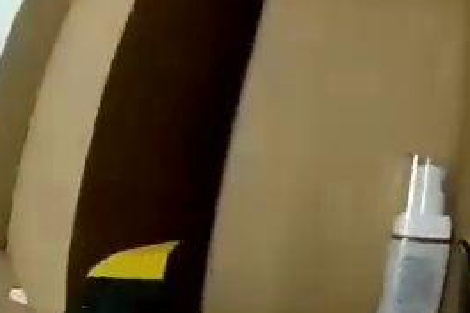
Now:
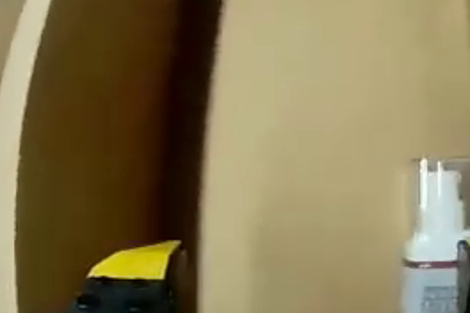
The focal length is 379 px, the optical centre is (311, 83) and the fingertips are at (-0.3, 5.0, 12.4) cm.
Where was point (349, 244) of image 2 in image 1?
[346, 216]
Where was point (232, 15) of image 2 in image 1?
[271, 20]
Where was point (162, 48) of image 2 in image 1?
[211, 42]
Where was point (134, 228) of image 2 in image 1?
[163, 194]
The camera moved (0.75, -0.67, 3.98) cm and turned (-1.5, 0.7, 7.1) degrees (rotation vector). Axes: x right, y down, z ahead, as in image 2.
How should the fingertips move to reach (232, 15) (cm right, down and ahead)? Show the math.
Same point in image 1: (271, 20)
Lens distortion: small
Without the rotation = (271, 20) rotated by (1.5, -0.7, -7.1) degrees = (258, 15)
Disparity in x = 258 - 232 = 26 px
Pixels from centre = 258 - 311 = -53 px
Depth = (focal length × move right - pixels from centre × move ahead) / disparity = (379 × 0.75 - (-53) × 3.98) / 26 = (284.25 - (-210.94)) / 26 = 495.19 / 26 = 19.0 cm
Right of the camera ≈ -4.1 cm
Down from the camera ≈ -3.5 cm
Offset = (right, down, depth) - fingertips = (-4.1, -3.5, 19.0) - (-0.3, 5.0, 12.4) = (-3.8, -8.5, 6.6) cm
Between the fingers? no
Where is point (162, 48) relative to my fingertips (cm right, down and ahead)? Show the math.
Same point in image 1: (211, 42)
Lens distortion: too large to triangulate
Depth by eye ≈ 16.9 cm
Right of the camera ≈ -7.0 cm
Down from the camera ≈ -1.6 cm
Offset = (right, down, depth) - fingertips = (-7.0, -1.6, 16.9) - (-0.3, 5.0, 12.4) = (-6.7, -6.6, 4.5) cm
Between the fingers? no
